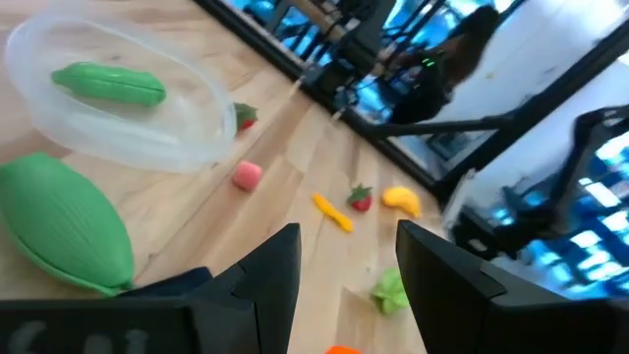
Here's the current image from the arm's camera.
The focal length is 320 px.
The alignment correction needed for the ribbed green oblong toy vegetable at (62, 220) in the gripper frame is 146 millimetres to the left and 22 millimetres down.
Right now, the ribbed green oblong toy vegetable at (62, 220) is 156 millimetres from the gripper tips.
